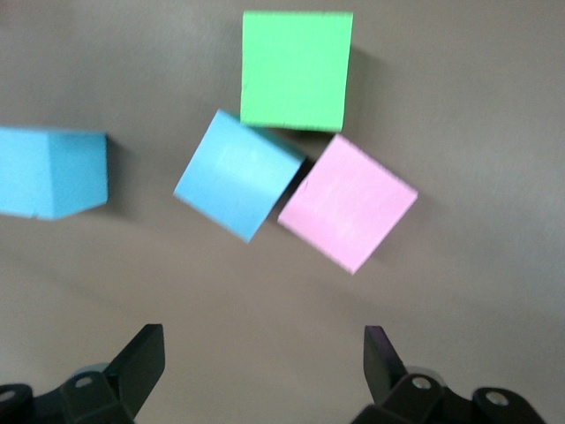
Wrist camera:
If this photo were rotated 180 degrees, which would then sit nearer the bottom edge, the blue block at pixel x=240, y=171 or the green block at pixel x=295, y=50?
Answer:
The green block.
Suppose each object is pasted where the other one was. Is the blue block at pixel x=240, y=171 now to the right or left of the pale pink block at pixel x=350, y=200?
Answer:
Right.
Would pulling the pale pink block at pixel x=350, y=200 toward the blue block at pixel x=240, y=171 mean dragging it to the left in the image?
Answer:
Yes.
